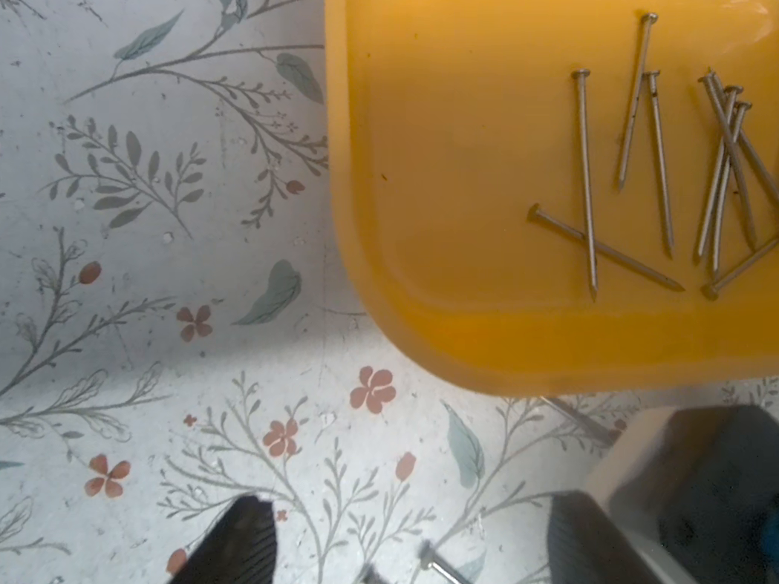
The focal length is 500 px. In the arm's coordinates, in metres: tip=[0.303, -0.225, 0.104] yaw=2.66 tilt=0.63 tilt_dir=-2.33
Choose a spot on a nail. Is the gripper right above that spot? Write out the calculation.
Nail: pixel (646, 22)
Going straight down, the gripper lands at: (359, 417)
Gap right in the picture ≈ 0.122 m
Gap up in the picture ≈ 0.151 m
Picture right, in the arm's axes = (cos(yaw), sin(yaw)) = (cos(2.66), sin(2.66)) = (-0.886, 0.463)
Picture up, in the arm's axes = (-sin(yaw), cos(yaw)) = (-0.463, -0.886)
Move = gap right × picture right + gap up × picture up = 0.122 × (-0.886, 0.463) + 0.151 × (-0.463, -0.886) = (-0.178, -0.077) m
Target = tip + move = (0.303, -0.225) + (-0.178, -0.077) = (0.125, -0.302) m
Length of the move = √((-0.178)² + (-0.077)²) = 0.194 m
Lined up (within 0.02 m)? 0.194 ≥ 0.02, so no
